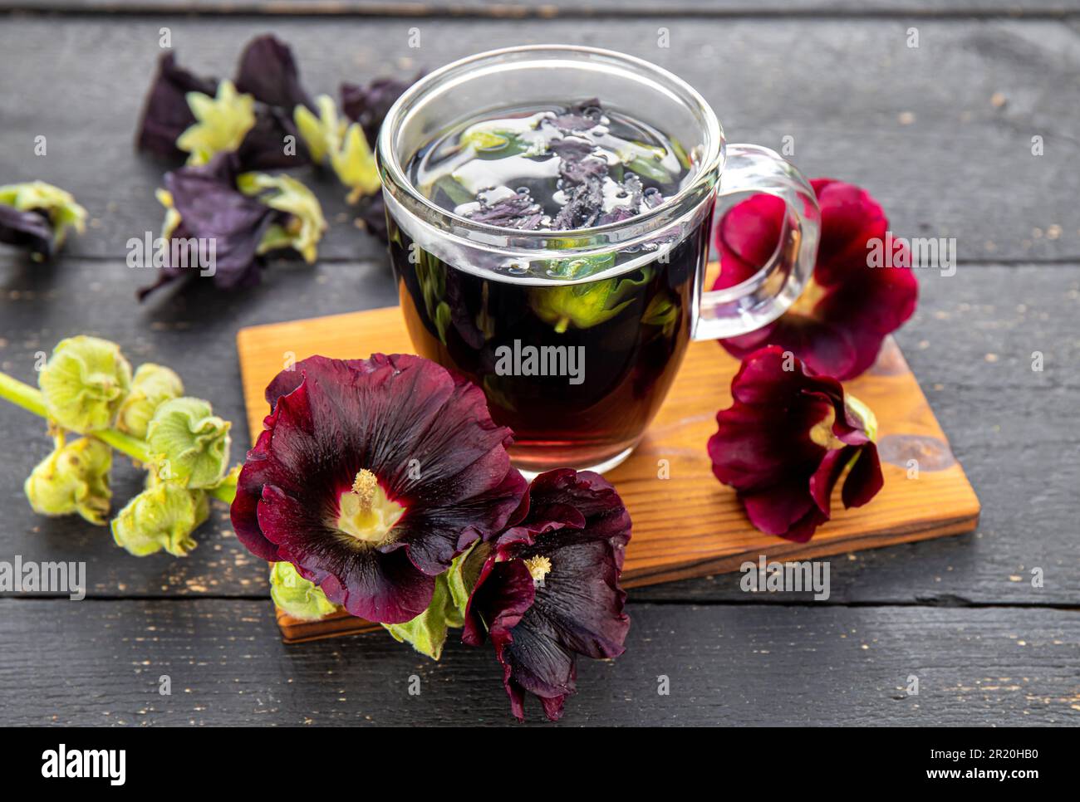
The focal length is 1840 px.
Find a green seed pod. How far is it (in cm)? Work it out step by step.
Location: (85, 383)
Edge pixels: (76, 431), (94, 337)
Size in the image = √((94 − 76)² + (431 − 337)²) = 96 px
Actual size ≈ 2.4 cm
Depth = focal length × actual size ÷ size in the image = 1840 × 2.4 ÷ 96 = 46.0 cm
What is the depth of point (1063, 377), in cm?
52.6
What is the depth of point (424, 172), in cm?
45.4
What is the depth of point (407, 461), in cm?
42.5
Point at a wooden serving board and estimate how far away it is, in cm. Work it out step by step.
Location: (679, 436)
Edge pixels: (247, 398), (976, 501)
Size in the image = √((976 − 247)² + (501 − 398)²) = 736 px
Actual size ≈ 19.6 cm
Depth = focal length × actual size ÷ size in the image = 1840 × 19.6 ÷ 736 = 49.0 cm
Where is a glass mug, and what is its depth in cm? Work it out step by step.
Location: (633, 262)
Edge pixels: (400, 100), (684, 349)
Size in the image = √((684 − 400)² + (349 − 100)²) = 378 px
Actual size ≈ 9.3 cm
Depth = focal length × actual size ÷ size in the image = 1840 × 9.3 ÷ 378 = 45.3 cm
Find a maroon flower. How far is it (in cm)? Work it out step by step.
Location: (375, 479)
Edge pixels: (233, 507), (504, 453)
Size in the image = √((504 − 233)² + (507 − 453)²) = 276 px
Actual size ≈ 6.4 cm
Depth = focal length × actual size ÷ size in the image = 1840 × 6.4 ÷ 276 = 42.7 cm
